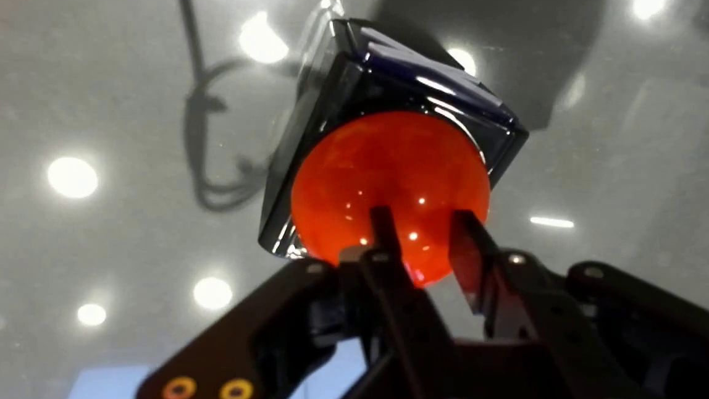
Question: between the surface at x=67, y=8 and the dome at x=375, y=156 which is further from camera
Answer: the surface at x=67, y=8

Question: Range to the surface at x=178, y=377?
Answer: 83 mm

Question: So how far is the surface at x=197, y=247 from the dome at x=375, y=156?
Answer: 203 mm

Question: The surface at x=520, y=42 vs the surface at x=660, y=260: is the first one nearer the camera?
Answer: yes

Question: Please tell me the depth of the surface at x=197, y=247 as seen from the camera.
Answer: 321 mm

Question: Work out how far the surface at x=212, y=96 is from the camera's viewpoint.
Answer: 263 mm

